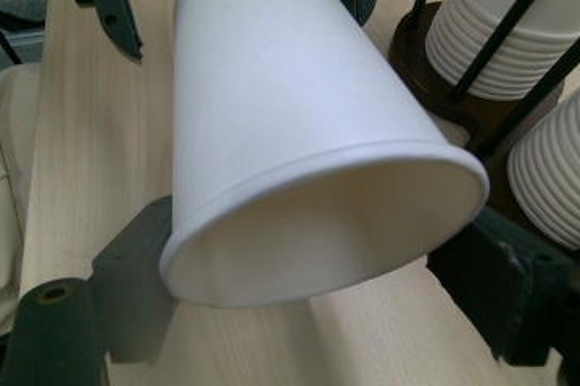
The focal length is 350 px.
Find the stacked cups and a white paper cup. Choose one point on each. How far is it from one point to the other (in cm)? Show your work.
Stacked cups: at (575, 169), depth ≈ 14.0 cm
White paper cup: at (302, 137), depth ≈ 5.3 cm
Offset in the image plane ≈ 11.6 cm
Depth offset = 14.0 - 5.3 = 8.7 cm
Distance = √(offset in the image plane² + depth offset²) = √(11.6² + 8.7²) = 14.5 cm
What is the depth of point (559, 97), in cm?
22.2
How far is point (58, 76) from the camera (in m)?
0.213
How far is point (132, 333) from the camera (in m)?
0.067
